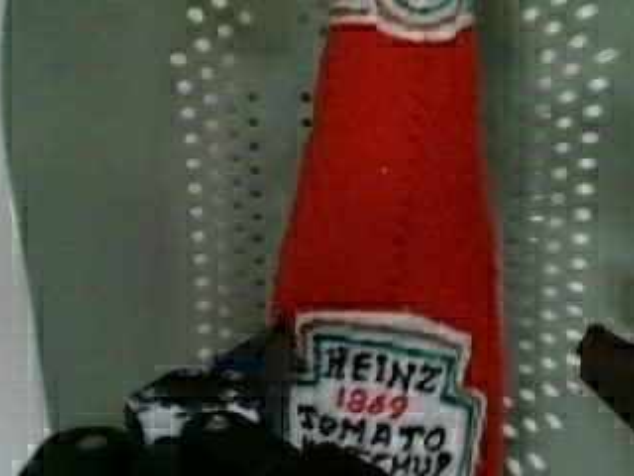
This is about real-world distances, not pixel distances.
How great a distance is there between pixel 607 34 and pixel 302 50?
0.087 meters

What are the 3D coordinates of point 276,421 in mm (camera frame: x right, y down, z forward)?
(-8, 36, 122)

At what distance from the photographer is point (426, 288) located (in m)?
0.159

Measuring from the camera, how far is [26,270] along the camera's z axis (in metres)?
0.178

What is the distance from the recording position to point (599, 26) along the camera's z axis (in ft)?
0.570

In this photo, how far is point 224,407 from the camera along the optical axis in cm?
10.8

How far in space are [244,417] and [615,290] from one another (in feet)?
0.418

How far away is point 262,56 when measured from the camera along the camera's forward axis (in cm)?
17.7

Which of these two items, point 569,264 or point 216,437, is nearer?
point 216,437

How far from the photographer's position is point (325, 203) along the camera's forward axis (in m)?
0.159

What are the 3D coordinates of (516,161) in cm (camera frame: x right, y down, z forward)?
(5.8, -2.2, 17.9)

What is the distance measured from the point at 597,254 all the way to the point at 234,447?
131 millimetres

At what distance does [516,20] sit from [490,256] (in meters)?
0.068

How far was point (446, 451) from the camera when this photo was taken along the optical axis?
16.3cm

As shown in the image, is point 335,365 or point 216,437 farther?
point 335,365

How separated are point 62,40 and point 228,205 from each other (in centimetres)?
6.6

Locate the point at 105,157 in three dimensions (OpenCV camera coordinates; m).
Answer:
(-0.061, -0.023, 0.177)

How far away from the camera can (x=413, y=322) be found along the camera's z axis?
16.0 centimetres

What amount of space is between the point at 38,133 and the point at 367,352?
112 millimetres

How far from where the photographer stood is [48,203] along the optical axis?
7.00 inches

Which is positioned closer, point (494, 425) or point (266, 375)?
point (266, 375)
